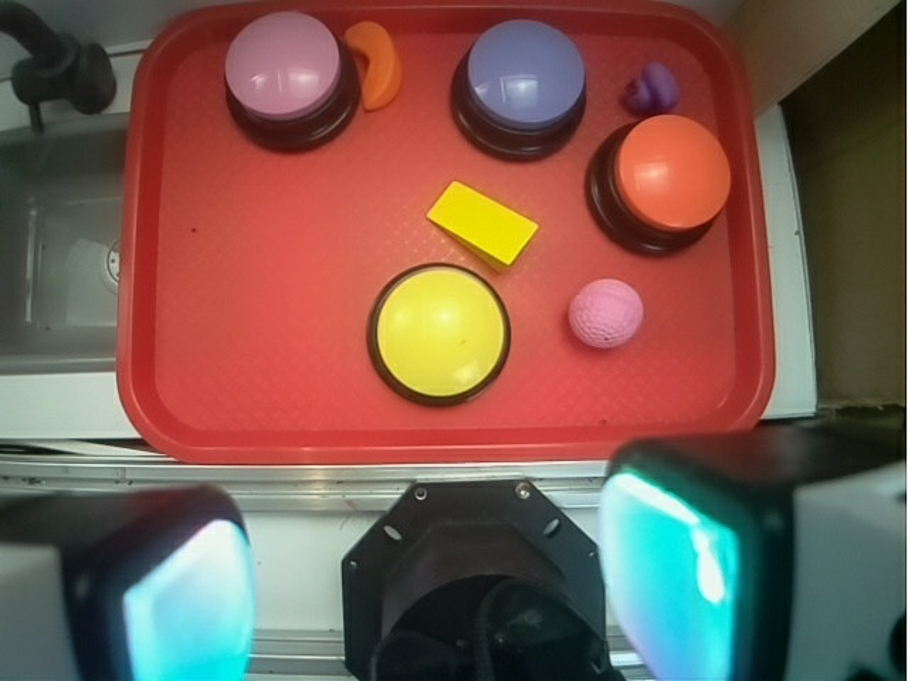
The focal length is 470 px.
With the camera turned upside down around its lens axis, which side of the yellow button @ [437, 334] would the pink ball be on, left or right?
=> Left.
To nest the yellow button @ [437, 334] onto the pink ball, which horizontal direction must the yellow button @ [437, 334] move as the camera sees it: left or right?
=> Right.
